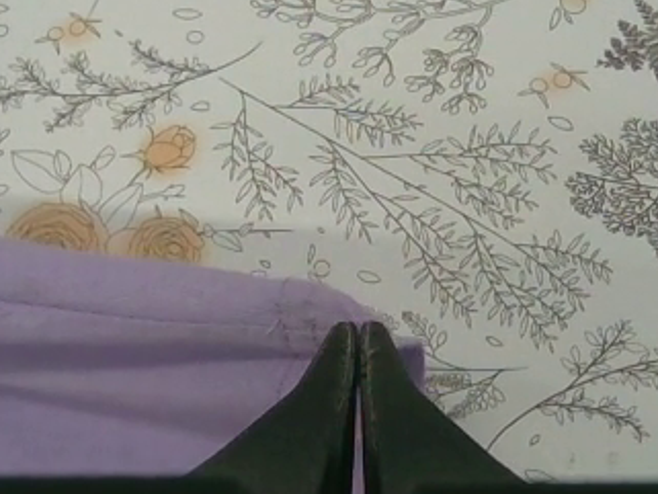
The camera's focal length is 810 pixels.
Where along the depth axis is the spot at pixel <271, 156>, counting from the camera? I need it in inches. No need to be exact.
About 12 in.
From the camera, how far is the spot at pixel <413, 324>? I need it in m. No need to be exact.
It's roughly 0.27 m from the lens.
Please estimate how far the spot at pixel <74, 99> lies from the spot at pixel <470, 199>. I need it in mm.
Around 154 mm, point to point.
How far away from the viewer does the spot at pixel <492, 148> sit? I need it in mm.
Maybe 286 mm.
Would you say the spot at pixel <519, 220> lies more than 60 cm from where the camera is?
no
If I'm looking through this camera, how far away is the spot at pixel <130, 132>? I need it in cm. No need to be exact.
30 cm, roughly.
